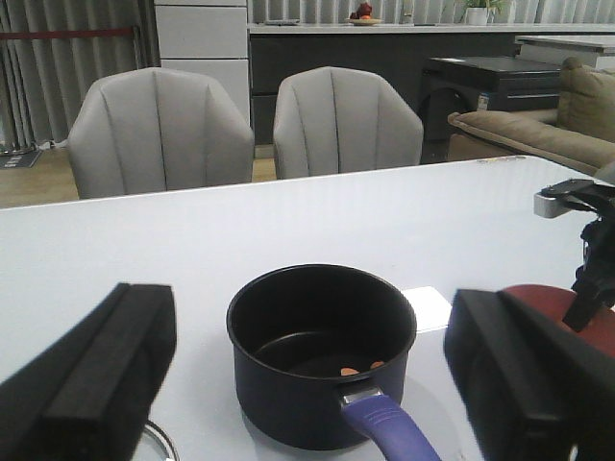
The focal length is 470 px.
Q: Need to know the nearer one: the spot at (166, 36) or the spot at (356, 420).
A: spot at (356, 420)
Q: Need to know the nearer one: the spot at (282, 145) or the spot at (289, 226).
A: spot at (289, 226)
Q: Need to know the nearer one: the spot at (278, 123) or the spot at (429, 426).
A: spot at (429, 426)
